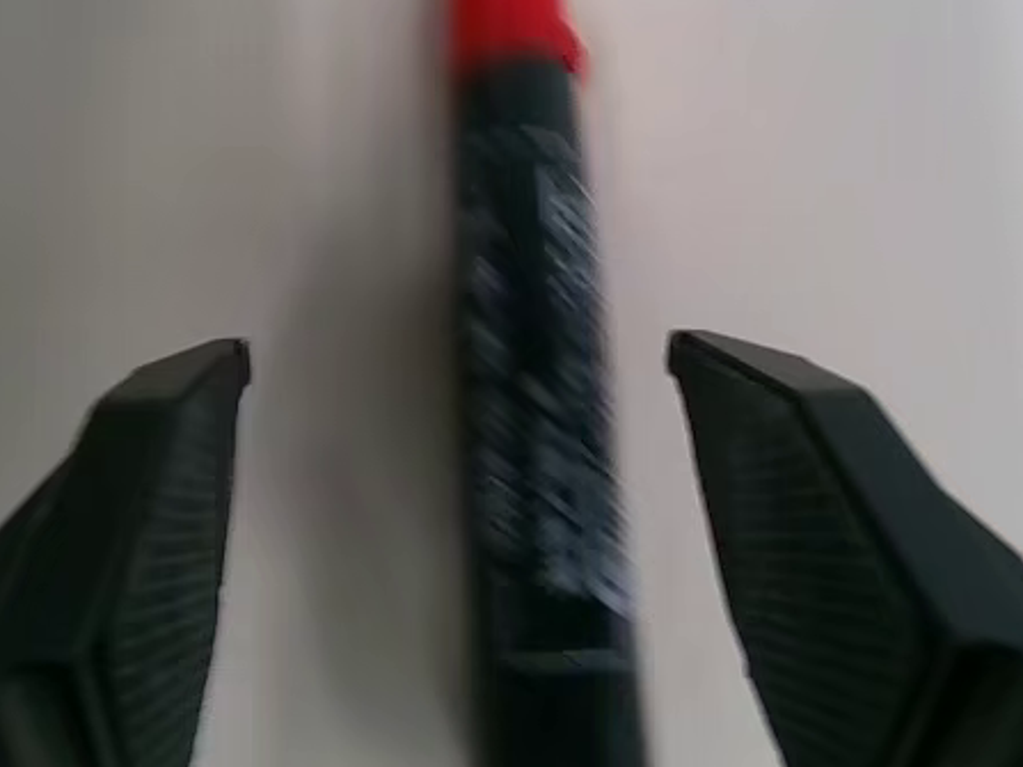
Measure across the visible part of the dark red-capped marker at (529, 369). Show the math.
Actual size ≈ 1.9 cm
Opposite edges: (457, 376), (607, 362)
Size in pixels = √((607 − 457)² + (376 − 362)²) = 151 px
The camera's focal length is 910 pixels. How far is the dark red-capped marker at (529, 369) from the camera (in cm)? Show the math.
Distance from the camera = focal length × actual size / size in pixels = 910 × 1.9 / 151 = 11.5 cm
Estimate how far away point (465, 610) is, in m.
0.114
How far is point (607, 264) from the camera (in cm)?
13.5
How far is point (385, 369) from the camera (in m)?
0.122
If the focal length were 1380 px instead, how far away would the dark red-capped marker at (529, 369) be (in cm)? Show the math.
Distance from the camera = focal length × actual size / size in pixels = 1380 × 1.9 / 151 = 17.4 cm
